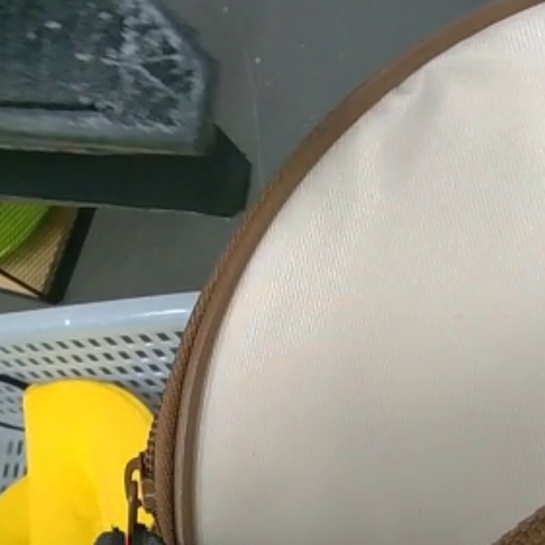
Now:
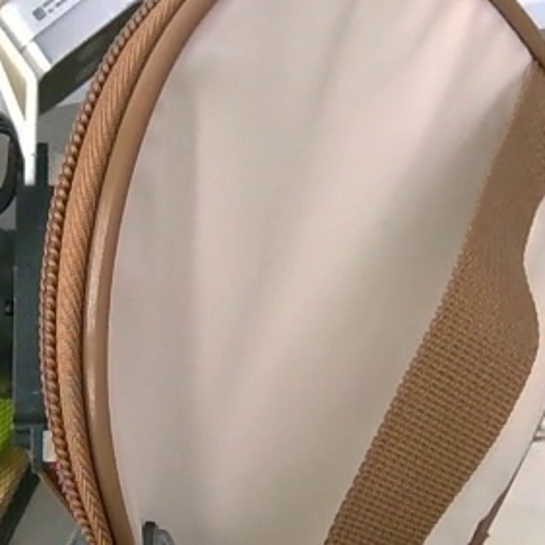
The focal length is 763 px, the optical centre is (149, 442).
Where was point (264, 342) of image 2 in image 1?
out of view
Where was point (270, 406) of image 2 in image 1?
out of view
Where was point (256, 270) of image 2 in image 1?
out of view
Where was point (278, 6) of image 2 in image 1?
out of view
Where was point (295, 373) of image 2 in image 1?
out of view
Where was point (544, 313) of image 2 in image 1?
out of view
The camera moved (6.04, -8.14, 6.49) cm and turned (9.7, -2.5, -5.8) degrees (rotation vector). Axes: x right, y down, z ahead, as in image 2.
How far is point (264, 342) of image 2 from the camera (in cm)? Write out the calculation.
Same point in image 1: out of view, so can't triangulate
Depth by eye ≈ 13.9 cm
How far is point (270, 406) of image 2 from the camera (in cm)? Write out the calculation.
Same point in image 1: out of view, so can't triangulate
Depth by eye ≈ 14.4 cm
